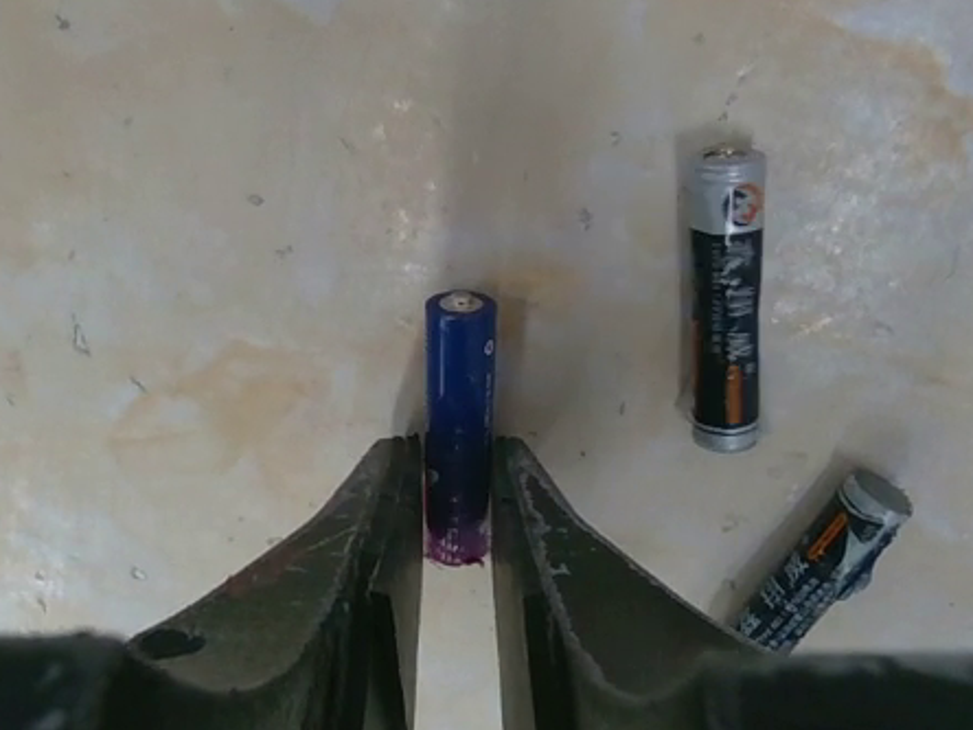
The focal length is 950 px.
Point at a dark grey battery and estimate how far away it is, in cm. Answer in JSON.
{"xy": [726, 301], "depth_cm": 12.7}
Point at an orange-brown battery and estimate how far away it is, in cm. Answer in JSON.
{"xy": [825, 560], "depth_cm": 14.1}
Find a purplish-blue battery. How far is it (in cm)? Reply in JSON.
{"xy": [461, 371], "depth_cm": 13.7}
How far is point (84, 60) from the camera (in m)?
0.134
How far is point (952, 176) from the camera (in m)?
0.125
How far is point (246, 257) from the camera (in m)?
0.143
